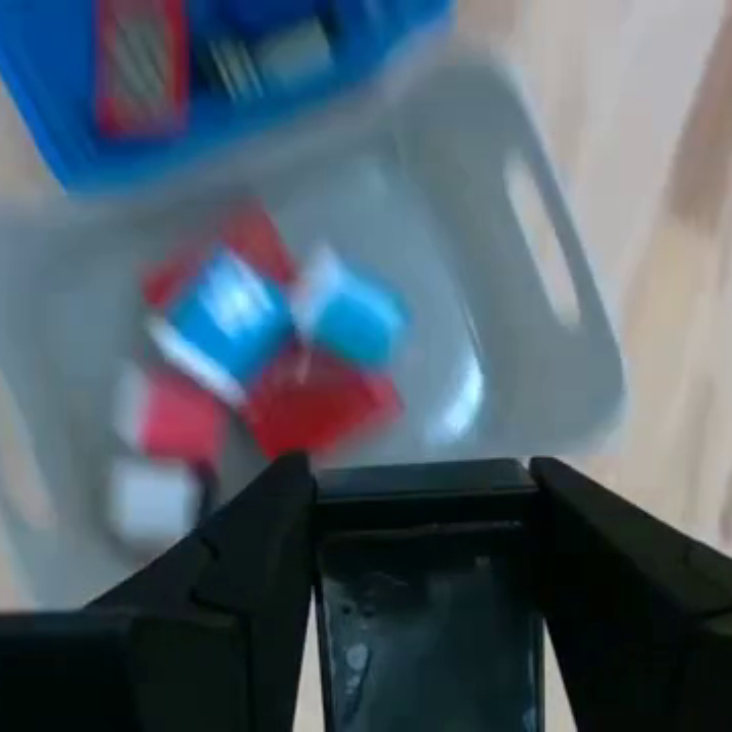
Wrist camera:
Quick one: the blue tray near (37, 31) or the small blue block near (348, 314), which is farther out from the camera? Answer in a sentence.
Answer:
Checking the small blue block near (348, 314) against the blue tray near (37, 31), the farther from the camera turns out to be the blue tray.
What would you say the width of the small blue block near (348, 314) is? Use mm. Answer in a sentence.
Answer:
A grasp on the small blue block near (348, 314) requires a jaw opening of about 38 mm.
